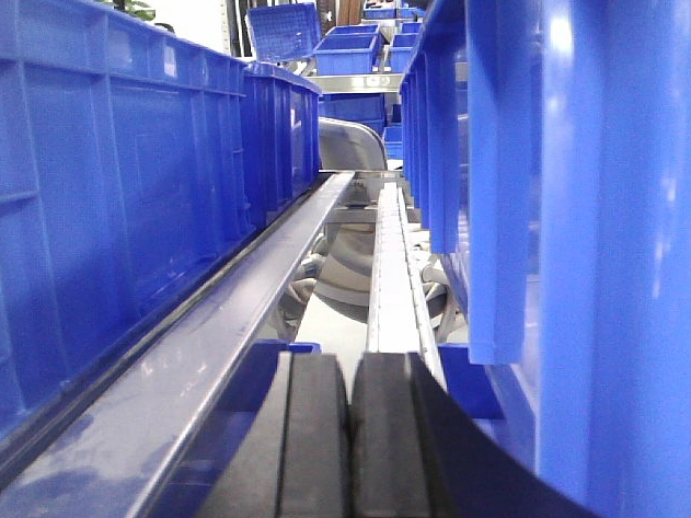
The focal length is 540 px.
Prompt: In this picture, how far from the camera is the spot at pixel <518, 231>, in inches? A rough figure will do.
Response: 9 in

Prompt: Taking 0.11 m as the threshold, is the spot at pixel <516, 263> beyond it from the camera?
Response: yes

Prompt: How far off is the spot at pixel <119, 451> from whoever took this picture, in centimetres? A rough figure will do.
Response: 21 cm

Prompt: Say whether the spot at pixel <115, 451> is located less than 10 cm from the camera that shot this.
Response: no

